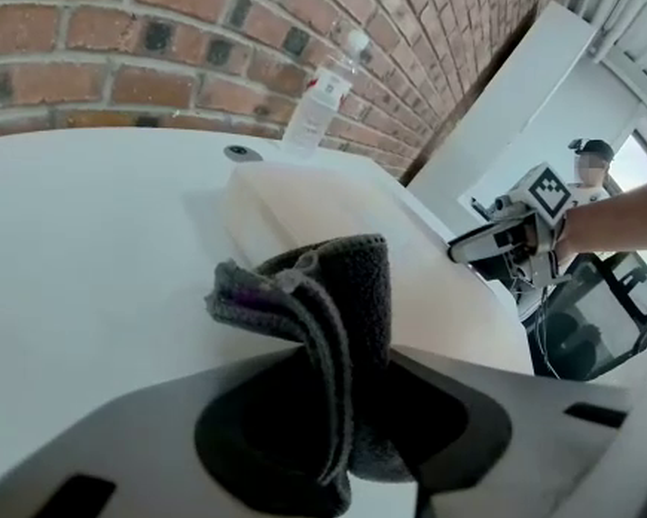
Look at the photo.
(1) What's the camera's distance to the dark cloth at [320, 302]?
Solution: approximately 8.3 cm
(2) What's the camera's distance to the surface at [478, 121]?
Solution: approximately 79.0 cm
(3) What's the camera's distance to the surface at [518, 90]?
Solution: approximately 62.2 cm
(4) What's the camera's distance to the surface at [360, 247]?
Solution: approximately 8.6 cm
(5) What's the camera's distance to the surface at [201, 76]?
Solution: approximately 23.3 cm
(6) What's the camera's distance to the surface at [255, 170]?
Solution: approximately 17.3 cm
